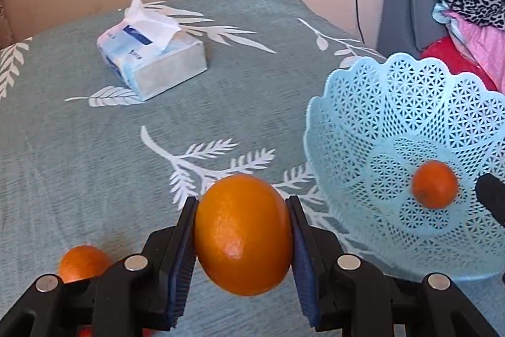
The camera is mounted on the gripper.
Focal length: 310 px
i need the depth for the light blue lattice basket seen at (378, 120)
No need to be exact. 27 cm or so.
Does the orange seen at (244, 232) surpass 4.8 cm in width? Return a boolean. false
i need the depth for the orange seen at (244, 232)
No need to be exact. About 9 cm.
